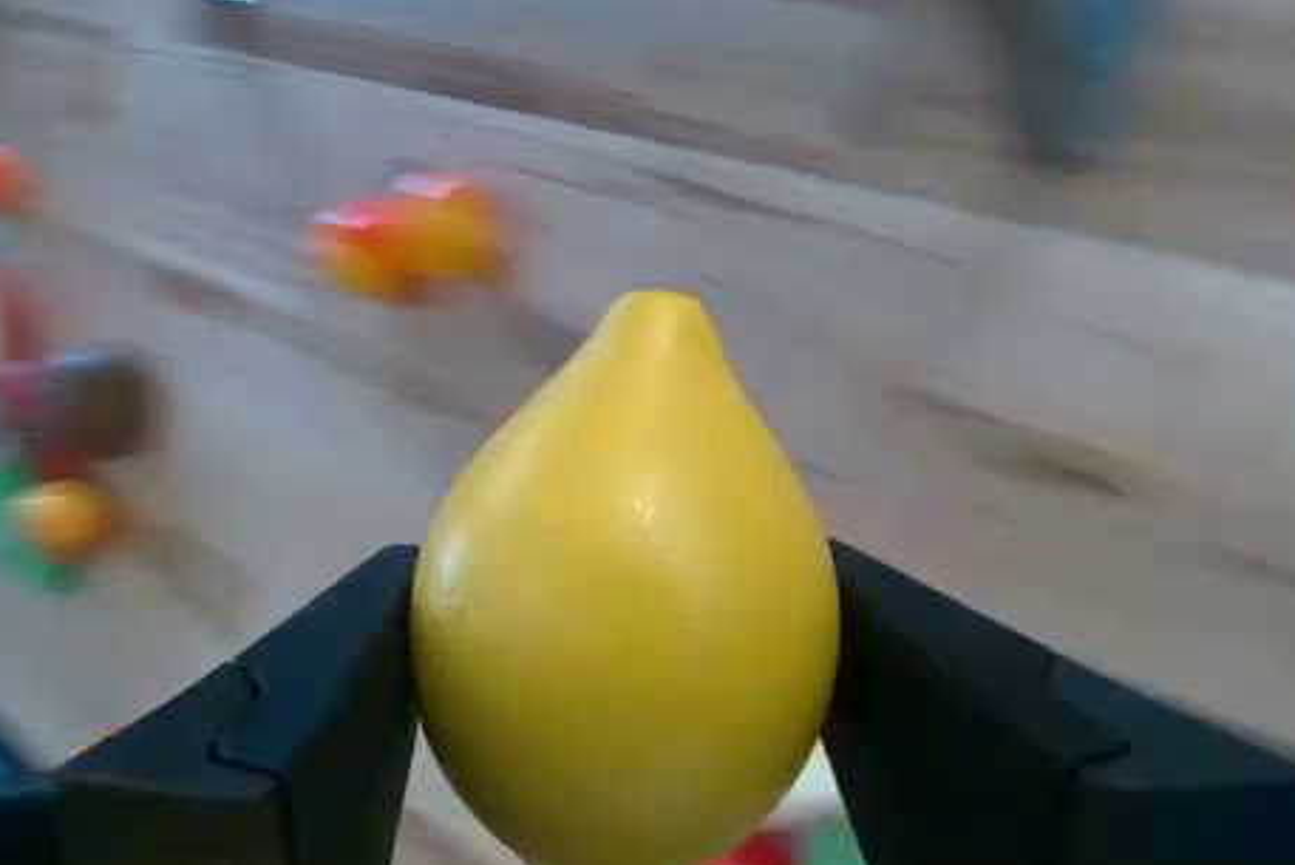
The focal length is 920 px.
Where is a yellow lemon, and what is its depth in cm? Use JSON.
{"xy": [621, 591], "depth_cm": 8.0}
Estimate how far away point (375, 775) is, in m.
0.079
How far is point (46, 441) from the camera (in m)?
0.373
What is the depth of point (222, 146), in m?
0.360
